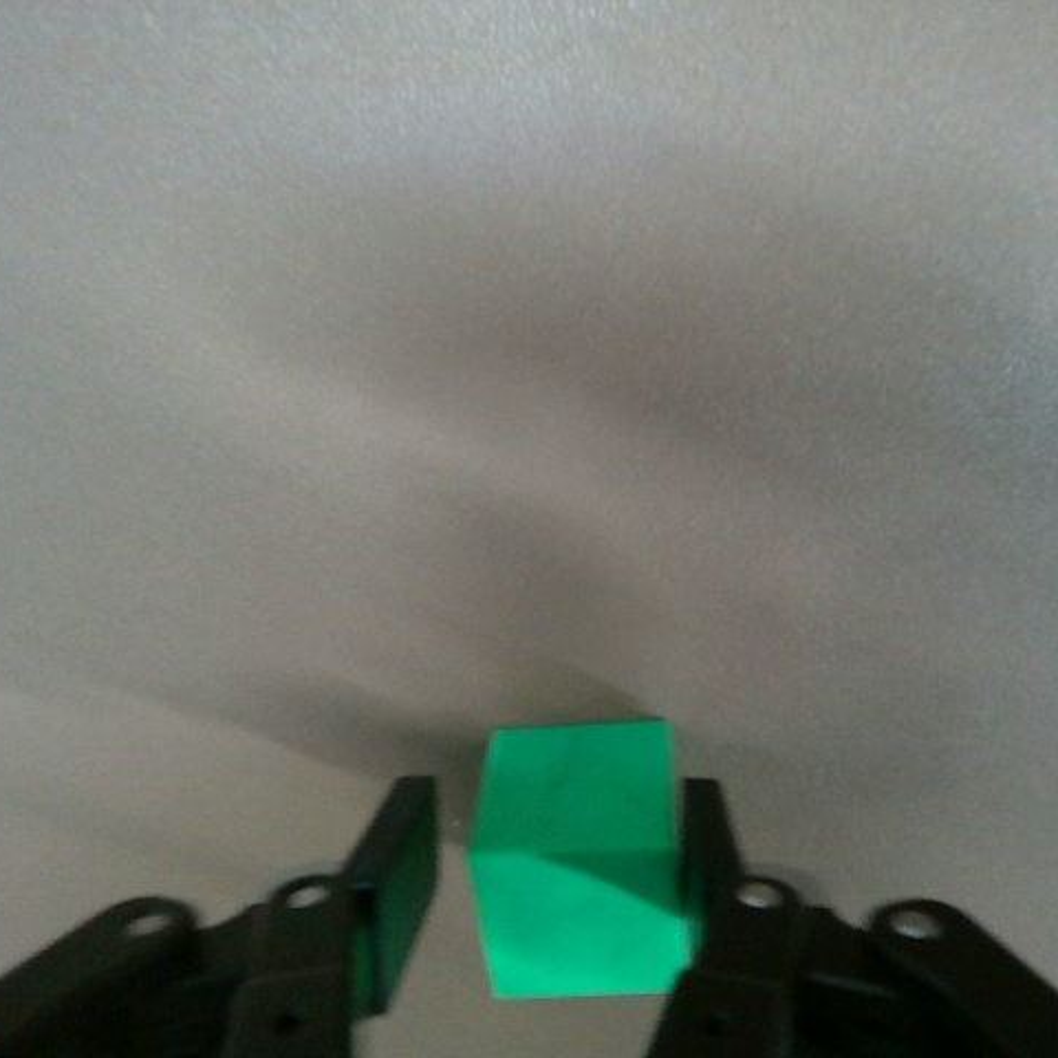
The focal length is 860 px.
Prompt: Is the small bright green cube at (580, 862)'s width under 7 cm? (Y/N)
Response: Y.

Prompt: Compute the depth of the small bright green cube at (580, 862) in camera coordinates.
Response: Around 0.127 m.

